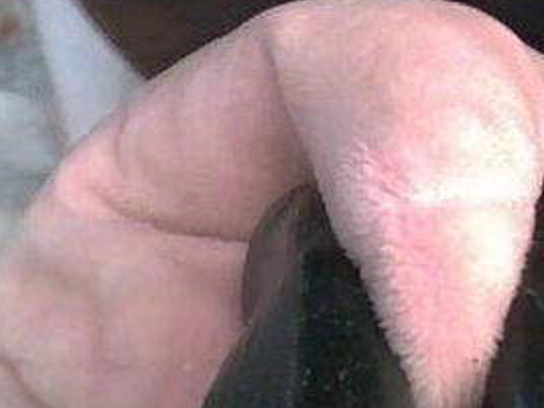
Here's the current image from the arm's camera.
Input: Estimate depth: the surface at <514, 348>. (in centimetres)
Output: ~6 cm
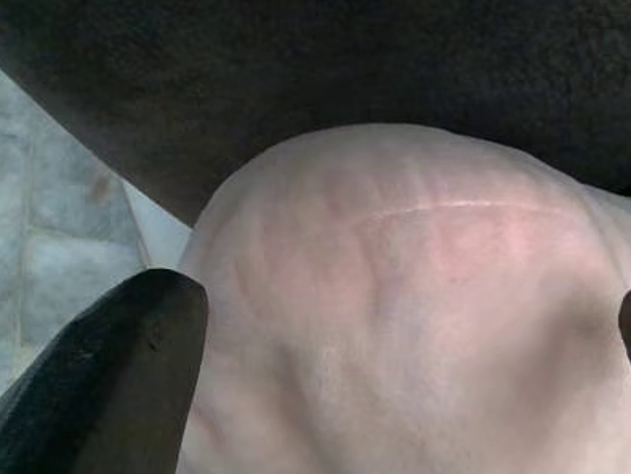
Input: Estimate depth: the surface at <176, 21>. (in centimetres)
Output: ~14 cm
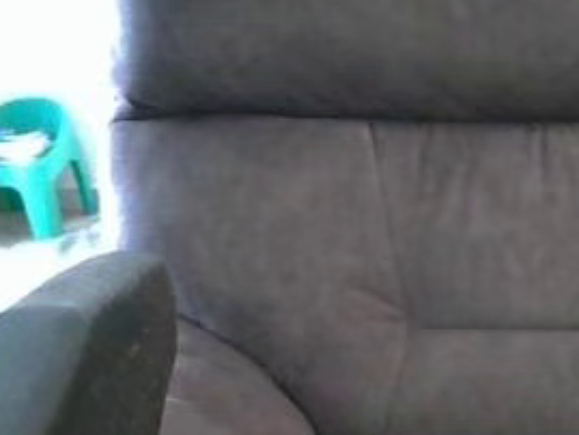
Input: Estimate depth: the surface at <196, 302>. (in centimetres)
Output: ~79 cm
